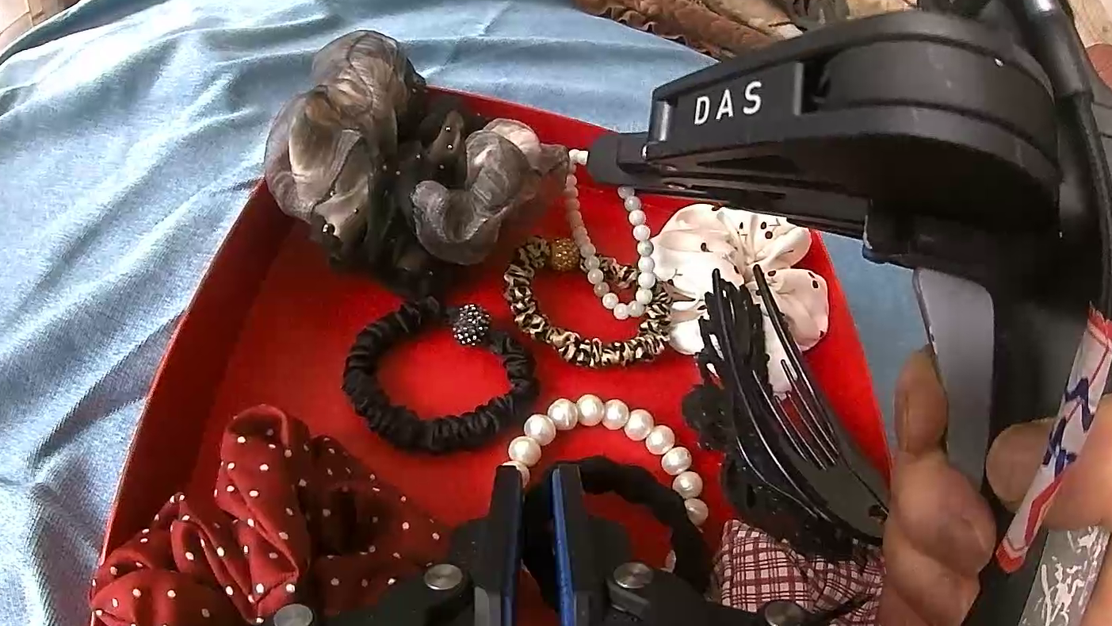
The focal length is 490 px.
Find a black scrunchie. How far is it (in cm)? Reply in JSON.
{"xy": [460, 432], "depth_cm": 13.8}
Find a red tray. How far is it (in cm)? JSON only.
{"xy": [271, 324], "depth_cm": 13.9}
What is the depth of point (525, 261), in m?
0.17
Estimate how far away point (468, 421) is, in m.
0.14
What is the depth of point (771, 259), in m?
0.19
